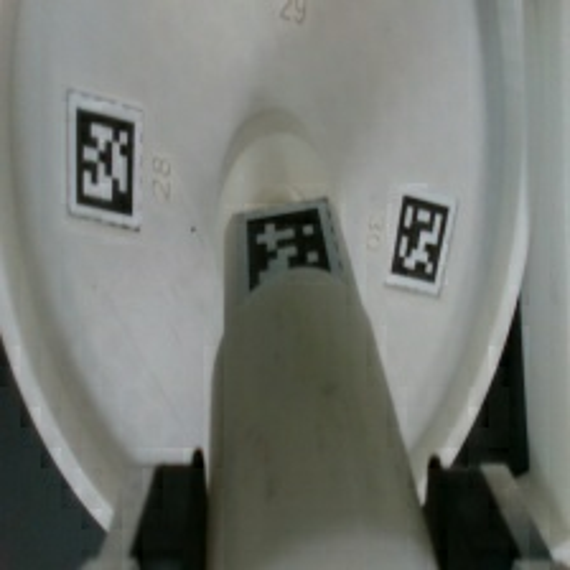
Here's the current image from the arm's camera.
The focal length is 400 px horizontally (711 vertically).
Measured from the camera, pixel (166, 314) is 16.7 centimeters away.
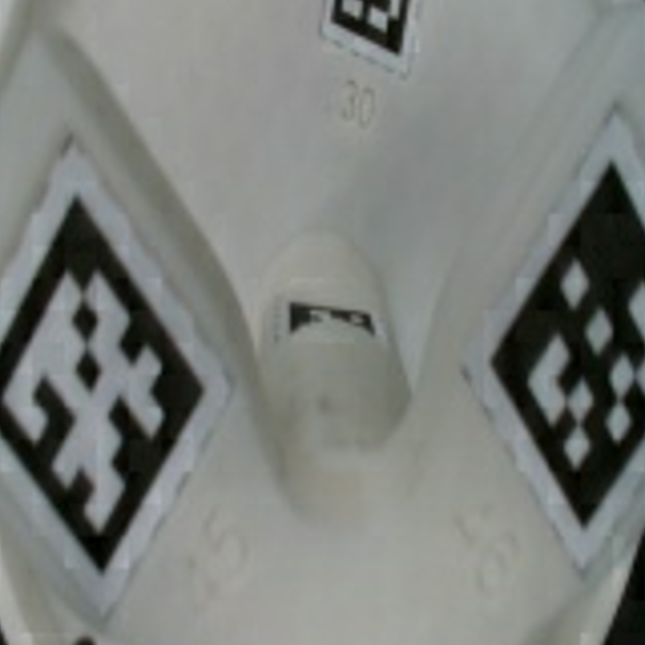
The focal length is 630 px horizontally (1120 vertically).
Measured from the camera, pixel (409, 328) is 19.1 centimeters away.
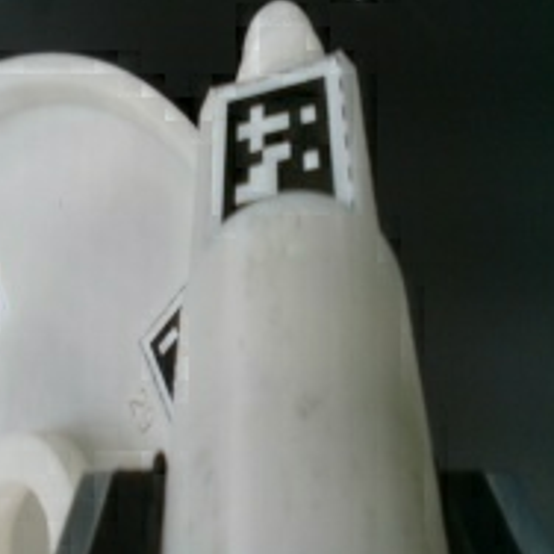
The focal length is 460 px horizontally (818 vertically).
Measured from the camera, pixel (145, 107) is 18.9 centimeters away.
